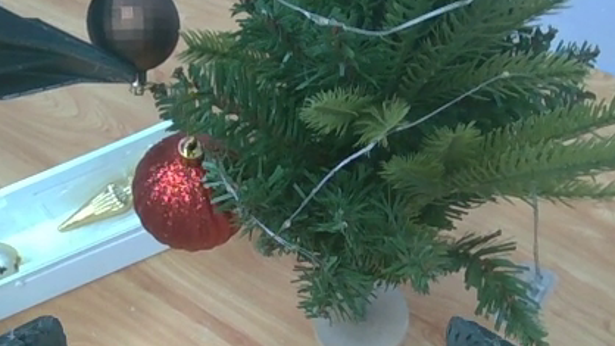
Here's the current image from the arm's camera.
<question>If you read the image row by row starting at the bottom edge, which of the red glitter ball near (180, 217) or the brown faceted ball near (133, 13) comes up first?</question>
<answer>The red glitter ball.</answer>
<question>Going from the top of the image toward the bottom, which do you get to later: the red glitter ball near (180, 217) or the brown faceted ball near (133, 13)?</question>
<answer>The red glitter ball.</answer>
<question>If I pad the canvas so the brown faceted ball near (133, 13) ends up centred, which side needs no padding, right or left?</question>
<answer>Right.</answer>
